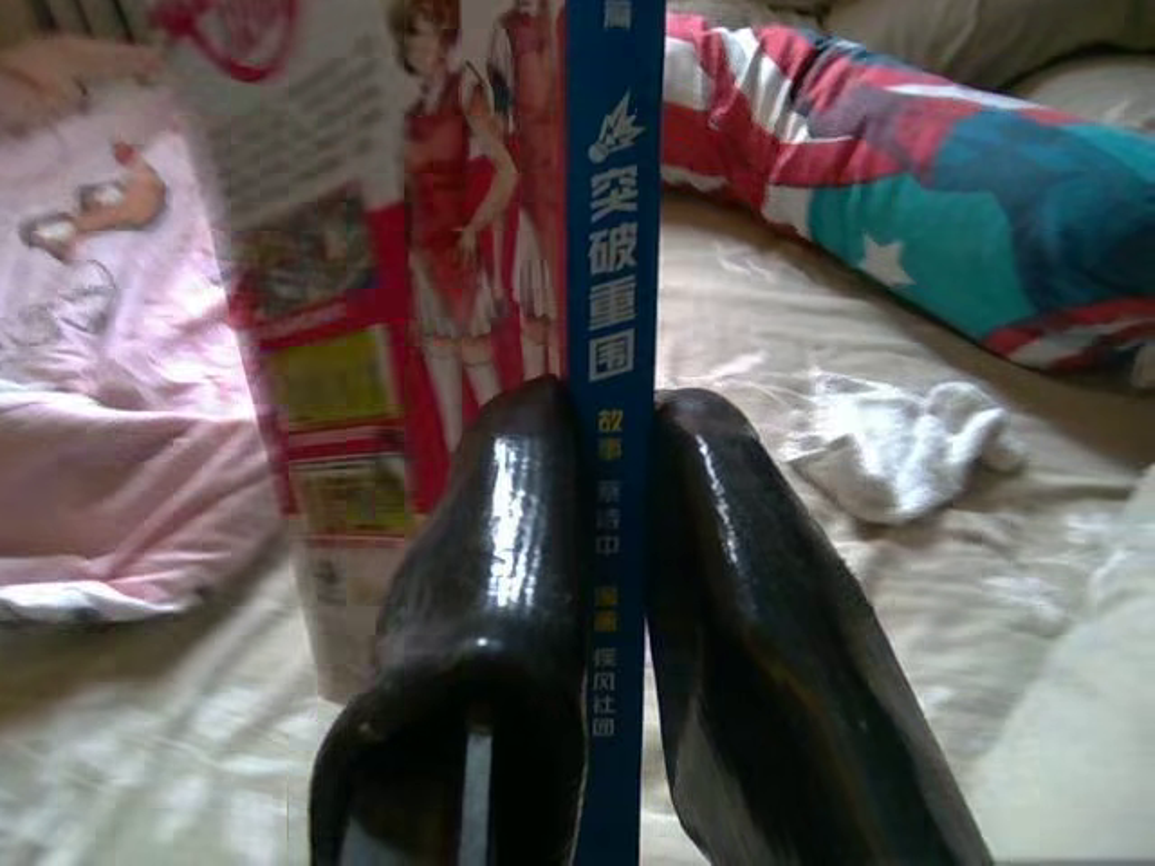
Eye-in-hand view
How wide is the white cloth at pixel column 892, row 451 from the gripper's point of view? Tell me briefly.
Roughly 20 centimeters.

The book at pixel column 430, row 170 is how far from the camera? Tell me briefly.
It's about 13 centimeters away.

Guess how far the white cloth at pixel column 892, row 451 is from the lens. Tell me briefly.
About 57 centimeters from the camera.

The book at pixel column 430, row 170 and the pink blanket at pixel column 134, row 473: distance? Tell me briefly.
That's roughly 46 centimeters.

